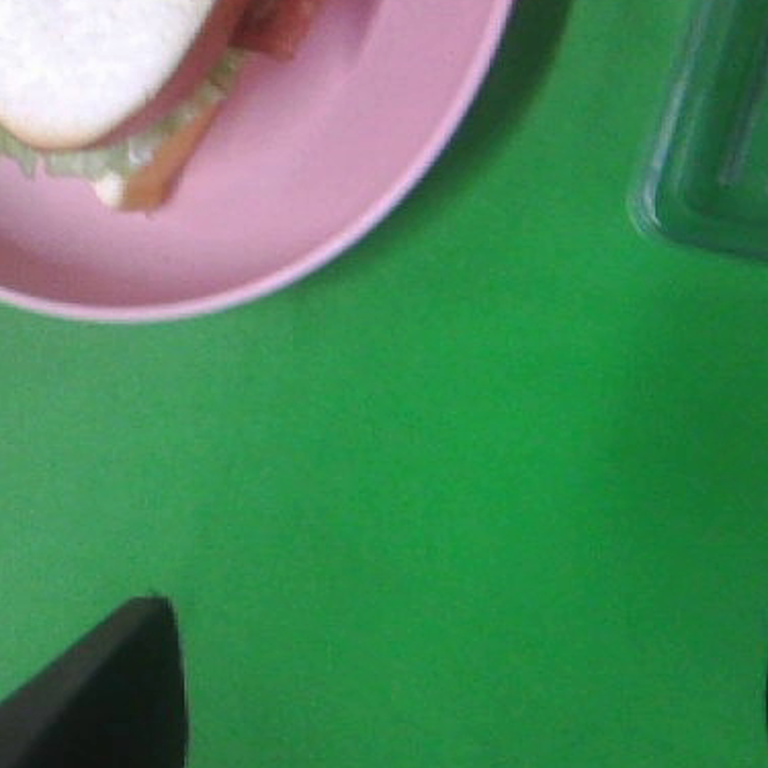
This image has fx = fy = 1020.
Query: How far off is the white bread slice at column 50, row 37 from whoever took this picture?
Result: Depth: 23.6cm.
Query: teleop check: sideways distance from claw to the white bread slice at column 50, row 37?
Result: 9.0cm to the left, approximately.
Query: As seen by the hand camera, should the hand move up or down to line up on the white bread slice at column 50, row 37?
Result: Up.
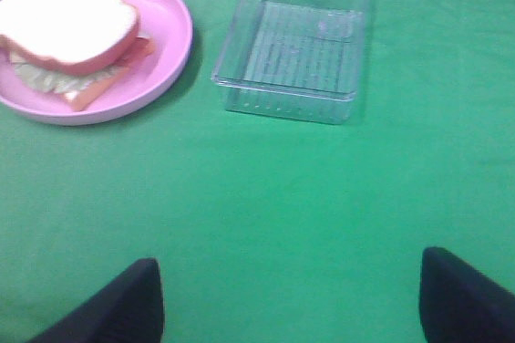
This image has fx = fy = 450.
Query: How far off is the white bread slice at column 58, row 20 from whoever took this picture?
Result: Depth: 44.2cm.
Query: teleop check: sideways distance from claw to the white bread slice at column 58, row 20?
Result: 20.9cm to the left, approximately.
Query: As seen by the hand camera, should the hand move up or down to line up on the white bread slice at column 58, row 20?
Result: Up.
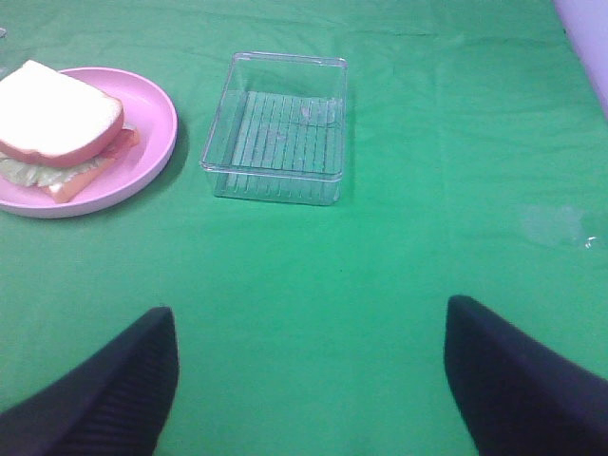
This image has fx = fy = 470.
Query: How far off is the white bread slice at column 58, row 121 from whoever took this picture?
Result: Depth: 46.1cm.
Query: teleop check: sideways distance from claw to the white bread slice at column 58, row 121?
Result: 22.9cm to the left, approximately.
